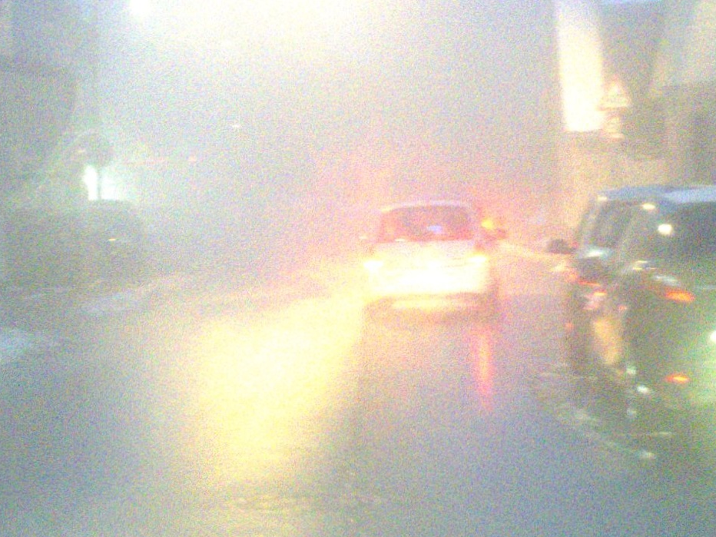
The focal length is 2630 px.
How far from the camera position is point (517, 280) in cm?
3121

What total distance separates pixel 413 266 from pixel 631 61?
73.4 ft

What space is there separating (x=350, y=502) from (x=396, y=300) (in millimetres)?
17925

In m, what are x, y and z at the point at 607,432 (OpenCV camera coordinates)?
(1.56, 1.02, 16.44)

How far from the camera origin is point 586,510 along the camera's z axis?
12558 mm

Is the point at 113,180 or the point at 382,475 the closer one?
the point at 382,475

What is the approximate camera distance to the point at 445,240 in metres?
31.3

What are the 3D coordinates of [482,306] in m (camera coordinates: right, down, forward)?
(1.47, 0.44, 31.10)

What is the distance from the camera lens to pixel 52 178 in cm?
4716

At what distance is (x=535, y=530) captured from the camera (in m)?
12.0

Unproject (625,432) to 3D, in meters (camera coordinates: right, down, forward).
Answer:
(1.65, 1.01, 16.24)

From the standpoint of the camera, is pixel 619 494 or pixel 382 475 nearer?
pixel 619 494

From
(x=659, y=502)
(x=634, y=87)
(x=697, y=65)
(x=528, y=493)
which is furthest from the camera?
(x=634, y=87)

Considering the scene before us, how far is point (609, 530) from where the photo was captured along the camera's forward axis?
11916 mm

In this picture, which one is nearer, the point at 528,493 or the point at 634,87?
the point at 528,493

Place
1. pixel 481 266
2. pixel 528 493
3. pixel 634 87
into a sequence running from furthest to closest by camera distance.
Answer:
pixel 634 87 > pixel 481 266 > pixel 528 493

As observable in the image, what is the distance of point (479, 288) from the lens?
31.1m

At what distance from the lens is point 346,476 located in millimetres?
14650

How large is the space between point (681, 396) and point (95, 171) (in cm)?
3054

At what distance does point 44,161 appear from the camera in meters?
47.4

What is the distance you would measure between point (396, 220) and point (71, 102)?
676 inches

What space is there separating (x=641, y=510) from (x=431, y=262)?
18.7 m

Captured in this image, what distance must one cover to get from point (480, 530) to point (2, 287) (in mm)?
30644
